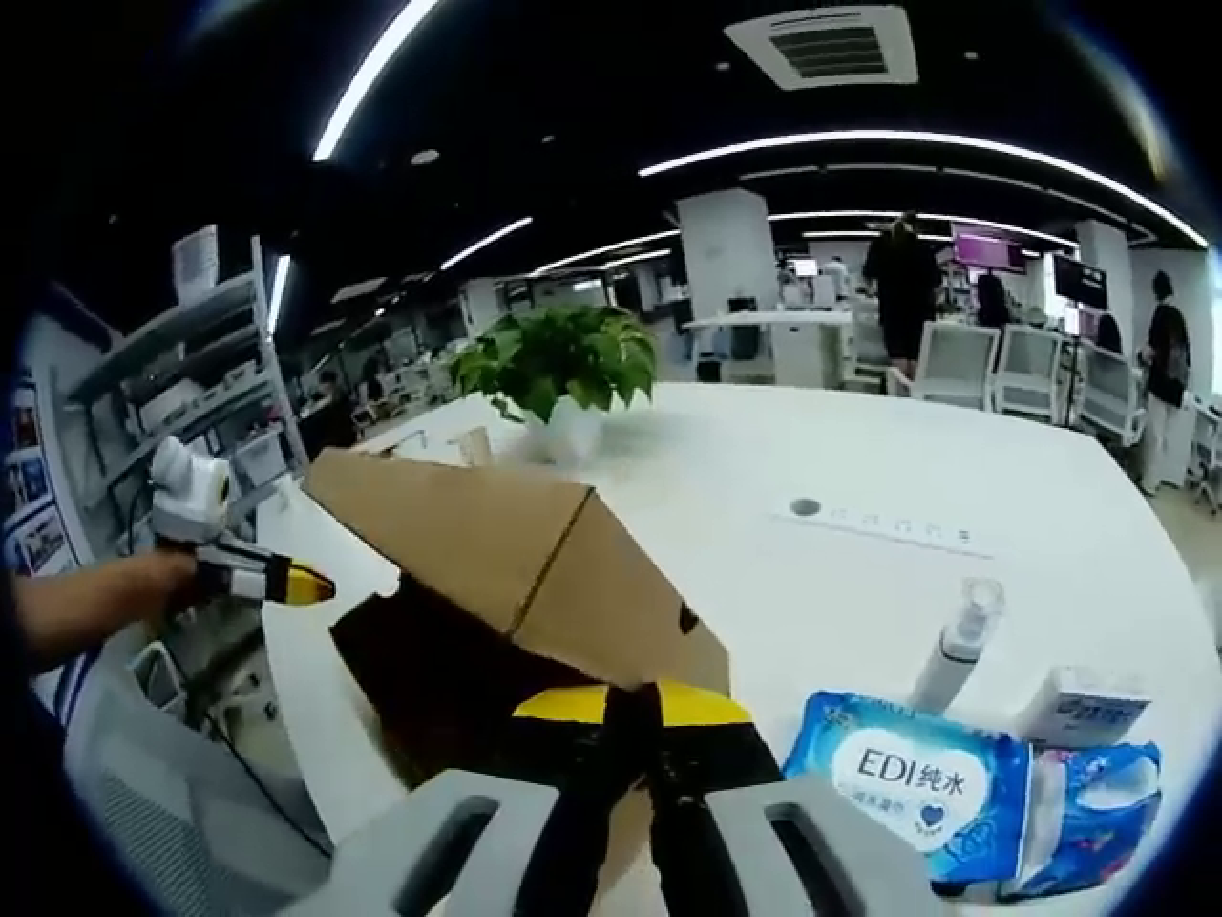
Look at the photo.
Does the potted plant @ (x=554, y=367) measure less than 5.7 in from side to side?
no
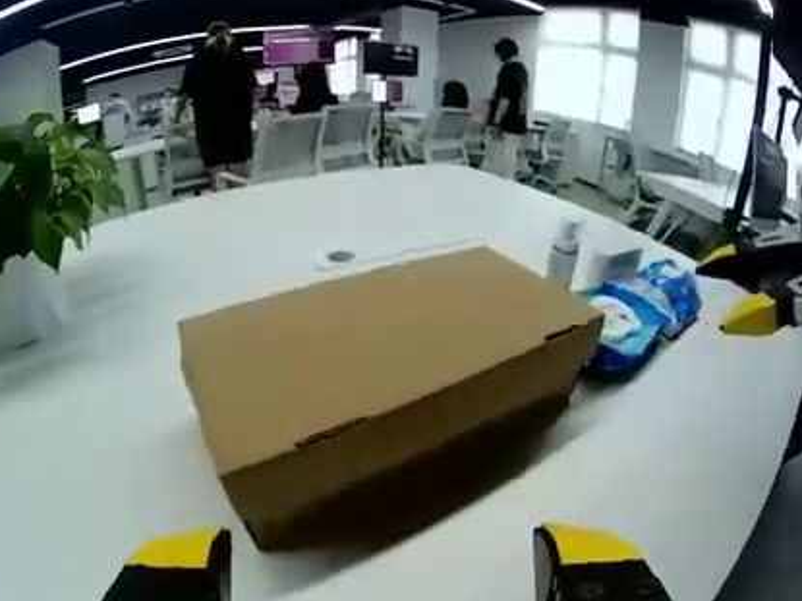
Does the box @ (x=339, y=385) measure less than 4 in from side to side?
no
